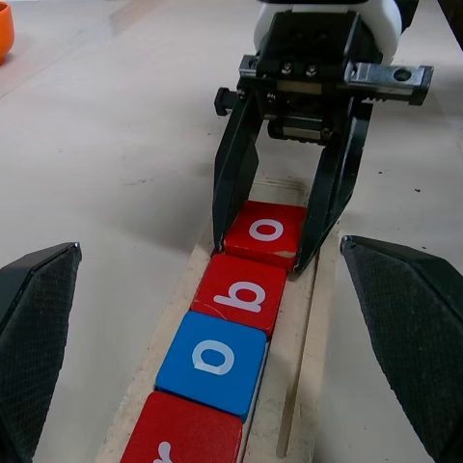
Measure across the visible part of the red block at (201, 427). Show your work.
Actual span ≈ 3.1 cm
Edge pixels: (135, 427), (241, 427)
Span in pixels = 241 - 135 = 106 px
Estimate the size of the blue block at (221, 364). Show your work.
Actual span ≈ 3.0 cm
Edge pixels: (171, 346), (257, 377)
Span in pixels = √((257 - 171)² + (377 - 346)²) = 91 px
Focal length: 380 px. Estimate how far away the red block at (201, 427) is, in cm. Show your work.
Depth = focal length × actual span / span in pixels = 380 × 3.1 / 106 = 11.1 cm
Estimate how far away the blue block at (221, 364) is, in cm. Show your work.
Depth = focal length × actual span / span in pixels = 380 × 3.0 / 91 = 12.5 cm
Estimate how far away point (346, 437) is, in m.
0.111
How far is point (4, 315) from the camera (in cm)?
6.5
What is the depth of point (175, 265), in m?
0.169
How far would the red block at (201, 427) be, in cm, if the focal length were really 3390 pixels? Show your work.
Depth = focal length × actual span / span in pixels = 3390 × 3.1 / 106 = 99.1 cm
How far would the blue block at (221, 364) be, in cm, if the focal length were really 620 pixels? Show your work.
Depth = focal length × actual span / span in pixels = 620 × 3.0 / 91 = 20.4 cm
